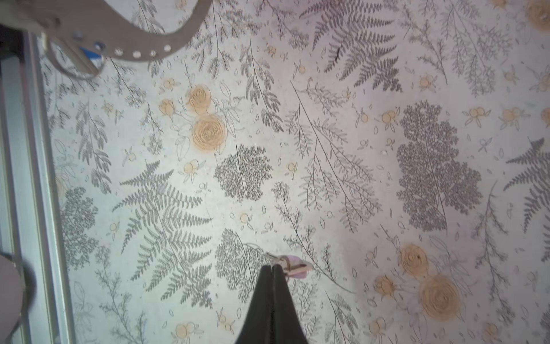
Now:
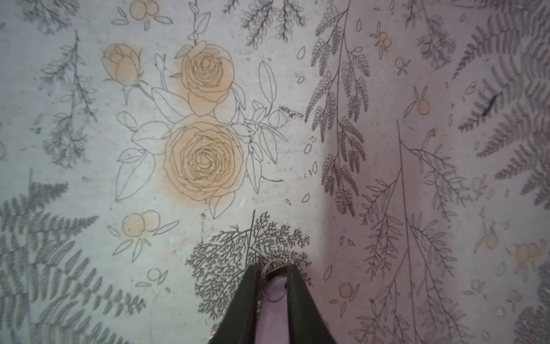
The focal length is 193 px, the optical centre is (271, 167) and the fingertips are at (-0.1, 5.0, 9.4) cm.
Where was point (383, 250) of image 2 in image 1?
[304, 142]
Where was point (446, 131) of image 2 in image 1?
[318, 75]
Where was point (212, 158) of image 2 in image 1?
[211, 130]
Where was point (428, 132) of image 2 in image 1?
[308, 80]
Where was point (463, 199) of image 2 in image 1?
[340, 103]
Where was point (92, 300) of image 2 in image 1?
[180, 203]
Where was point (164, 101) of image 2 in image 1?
[186, 115]
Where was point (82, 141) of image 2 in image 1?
[160, 142]
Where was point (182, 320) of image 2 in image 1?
[219, 202]
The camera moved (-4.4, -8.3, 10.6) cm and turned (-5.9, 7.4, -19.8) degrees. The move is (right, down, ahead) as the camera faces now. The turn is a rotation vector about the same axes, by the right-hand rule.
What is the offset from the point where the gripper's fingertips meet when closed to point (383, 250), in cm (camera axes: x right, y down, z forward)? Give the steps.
In image 1: (304, 142)
Lens distortion: small
Without the rotation = (304, 142) rotated by (5.9, -7.4, 19.8) degrees = (289, 131)
Disparity in y = 131 − 250 = -119 px
Pixels from centre = 131 − 167 = -36 px
Depth = (focal length × move down − pixels from centre × move ahead) ÷ disparity = (193 × (-8.3) − (-36) × 10.6) ÷ (-119) = (-1601.9 − (-381.6)) ÷ (-119) = -1220.3 ÷ (-119) = 10.3 cm
Right of the camera ≈ 6.0 cm
Down from the camera ≈ 4.1 cm
From the fingertips = (right, down, depth) − fingertips = (6.0, 4.1, 10.3) − (-0.1, 5.0, 9.4) = (6.1, -0.9, 0.9) cm
If I closed now, would that point be between the fingertips? no
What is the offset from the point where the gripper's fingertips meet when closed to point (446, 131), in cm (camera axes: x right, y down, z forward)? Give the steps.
In image 1: (318, 75)
Lens distortion: small
Without the rotation = (318, 75) rotated by (5.9, -7.4, 19.8) degrees = (326, 71)
Disparity in x = 326 − 446 = -120 px
Pixels from centre = 326 − 271 = 55 px
Depth = (focal length × move right − pixels from centre × move ahead) ÷ disparity = (193 × (-4.4) − 55 × 10.6) ÷ (-120) = (-849.2 − 583) ÷ (-120) = -1432.2 ÷ (-120) = 11.9 cm
Right of the camera = (x − centre x) × depth ÷ focal length = (446 − 271) × 11.9 ÷ 193 = 10.8 cm
Down from the camera = (y − centre y) × depth ÷ focal length = (131 − 167) × 11.9 ÷ 193 = -2.2 cm
From the fingertips = (right, down, depth) − fingertips = (10.8, -2.2, 11.9) − (-0.1, 5.0, 9.4) = (10.9, -7.2, 2.5) cm
If I closed now, would that point be between the fingertips? no
